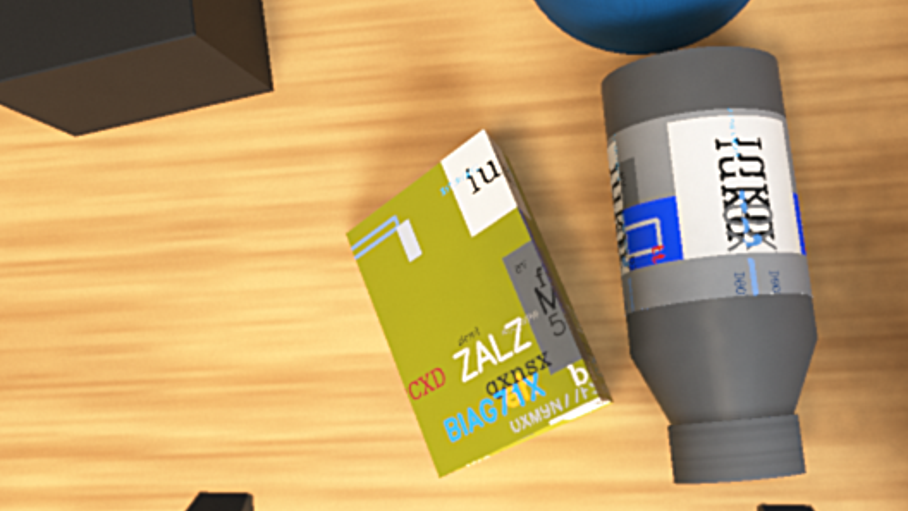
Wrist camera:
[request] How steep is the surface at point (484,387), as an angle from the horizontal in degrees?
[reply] Approximately 33°
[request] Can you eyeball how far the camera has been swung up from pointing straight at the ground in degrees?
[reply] Approximately 16°
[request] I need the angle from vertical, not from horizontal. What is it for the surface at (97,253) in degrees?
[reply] Approximately 90°
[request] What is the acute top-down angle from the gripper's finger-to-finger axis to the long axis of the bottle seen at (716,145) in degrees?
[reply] Approximately 84°
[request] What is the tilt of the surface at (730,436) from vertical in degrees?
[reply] Approximately 86°
